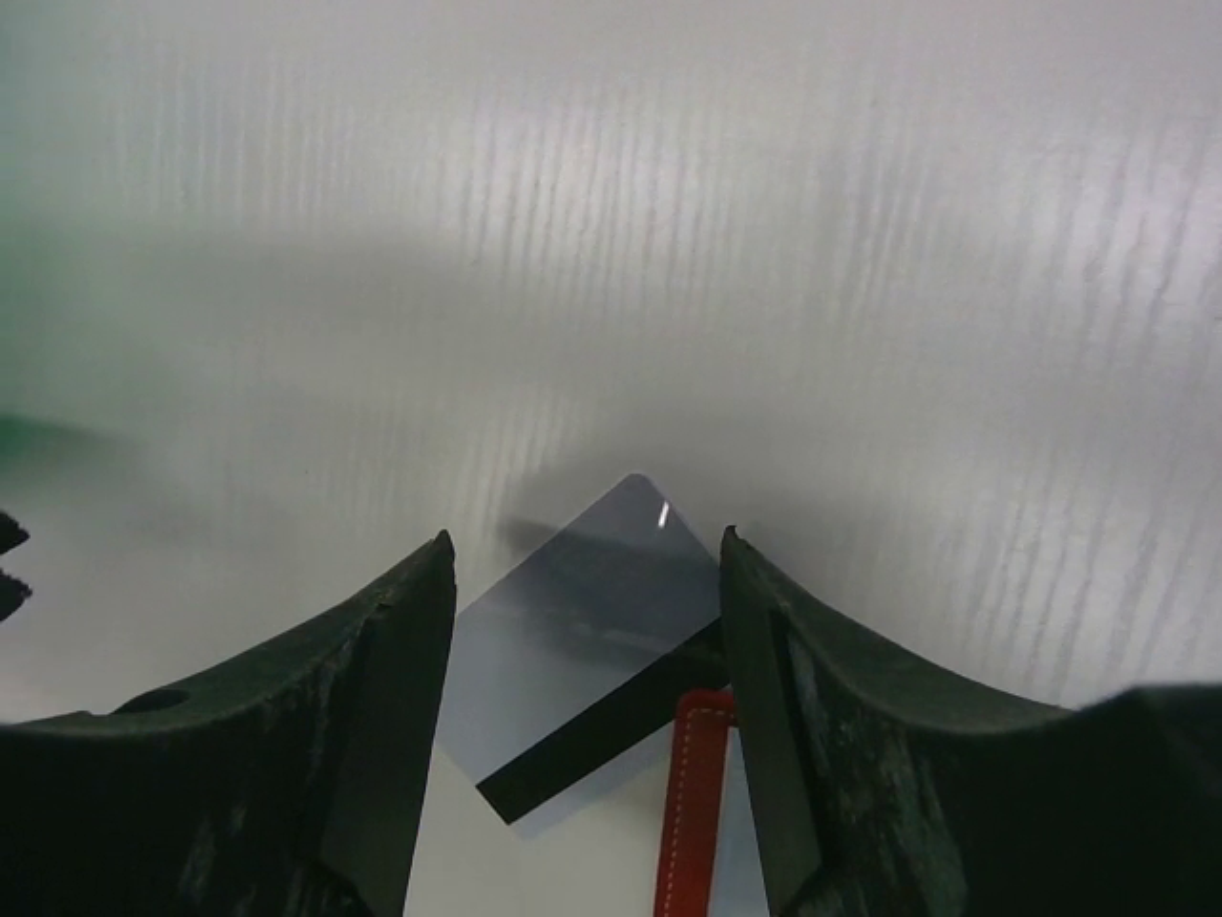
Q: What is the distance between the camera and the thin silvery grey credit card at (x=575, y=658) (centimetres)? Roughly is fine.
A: 17
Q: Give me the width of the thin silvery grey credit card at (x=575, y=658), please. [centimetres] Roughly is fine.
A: 5
